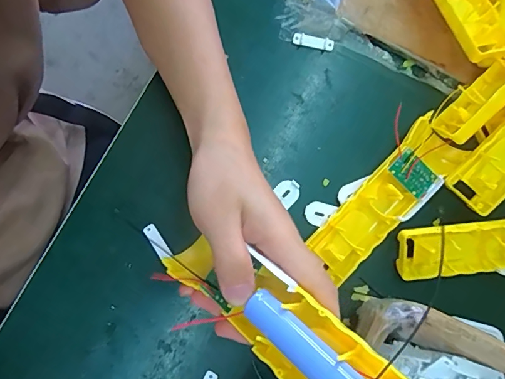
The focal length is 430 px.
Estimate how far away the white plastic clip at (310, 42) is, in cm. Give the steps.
Endpoints: (292, 38), (334, 46)
True size: about 3.9 cm
Size in pixels = sqrt((334 - 292)^2 + (46 - 38)^2) = 43 px
Distance from the camera = focal length * true size / size in pixels = 430 * 3.9 / 43 = 39.0 cm
